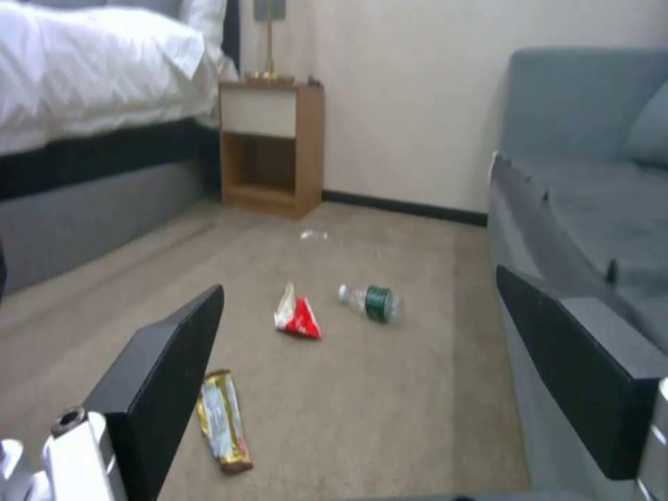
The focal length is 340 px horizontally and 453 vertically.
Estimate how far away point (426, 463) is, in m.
0.55
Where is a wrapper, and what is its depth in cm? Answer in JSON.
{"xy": [221, 421], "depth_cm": 57.5}
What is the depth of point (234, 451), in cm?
53.2
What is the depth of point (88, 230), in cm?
107.6
